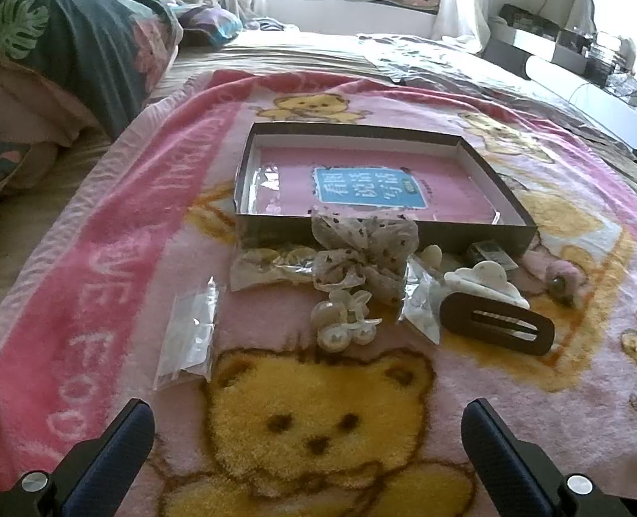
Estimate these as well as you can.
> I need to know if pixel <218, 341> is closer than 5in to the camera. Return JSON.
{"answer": false}
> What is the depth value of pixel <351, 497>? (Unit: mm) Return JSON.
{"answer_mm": 173}
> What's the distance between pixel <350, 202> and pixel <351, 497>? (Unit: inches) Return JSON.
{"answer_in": 11.6}
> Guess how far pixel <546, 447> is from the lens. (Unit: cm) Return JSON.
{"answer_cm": 19.4}
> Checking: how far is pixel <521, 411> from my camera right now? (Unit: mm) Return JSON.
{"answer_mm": 214}
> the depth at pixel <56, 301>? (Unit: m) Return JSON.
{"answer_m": 0.263}
